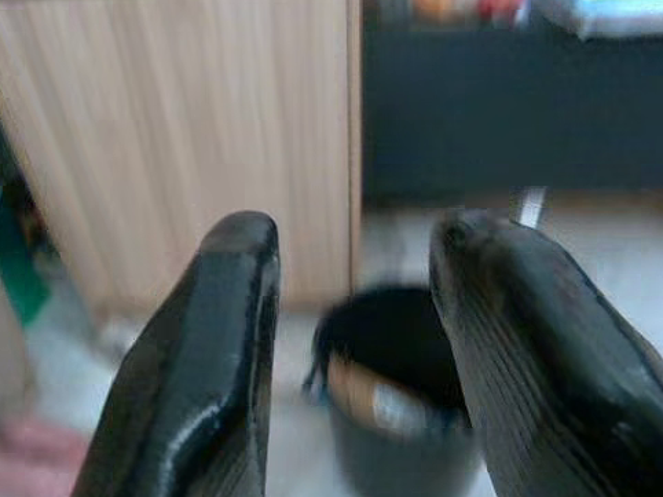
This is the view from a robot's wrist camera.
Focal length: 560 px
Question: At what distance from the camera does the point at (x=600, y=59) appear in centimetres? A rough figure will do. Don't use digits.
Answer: Ninety-nine centimetres

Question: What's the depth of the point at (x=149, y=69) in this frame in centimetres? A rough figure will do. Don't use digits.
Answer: Eighty-two centimetres

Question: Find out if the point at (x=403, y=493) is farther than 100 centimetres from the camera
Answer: No

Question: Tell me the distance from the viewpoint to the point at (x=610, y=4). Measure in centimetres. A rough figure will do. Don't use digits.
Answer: Ninety-three centimetres

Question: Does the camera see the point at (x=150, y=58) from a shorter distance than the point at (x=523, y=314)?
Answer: No

